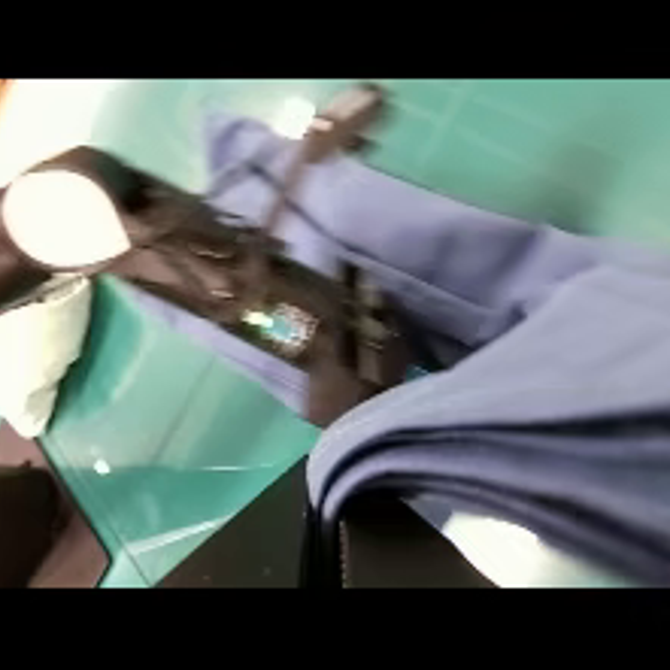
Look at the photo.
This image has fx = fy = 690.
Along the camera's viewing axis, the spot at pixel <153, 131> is 72 centimeters out.
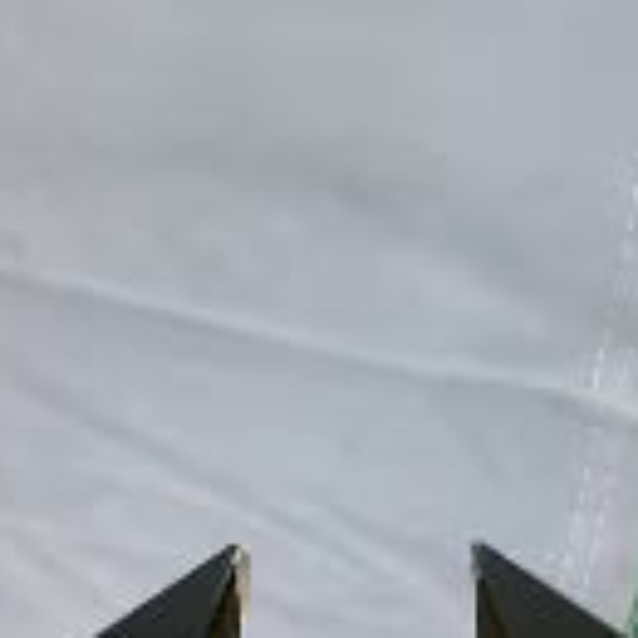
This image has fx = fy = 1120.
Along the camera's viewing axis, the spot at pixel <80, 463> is 35 centimeters out.
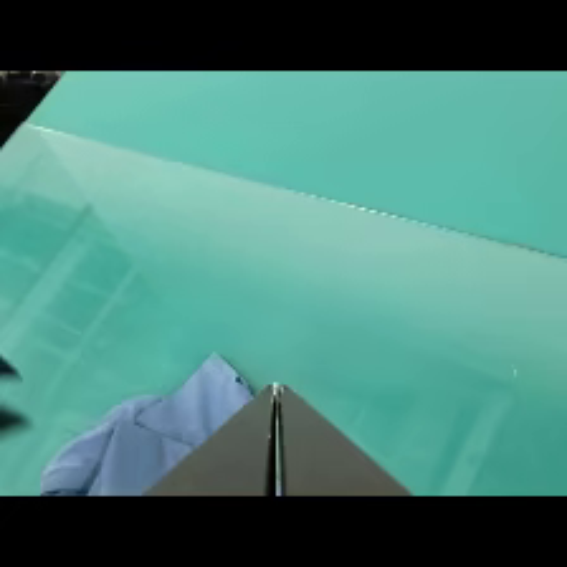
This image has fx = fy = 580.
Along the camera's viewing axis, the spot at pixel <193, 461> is 12 centimeters out.
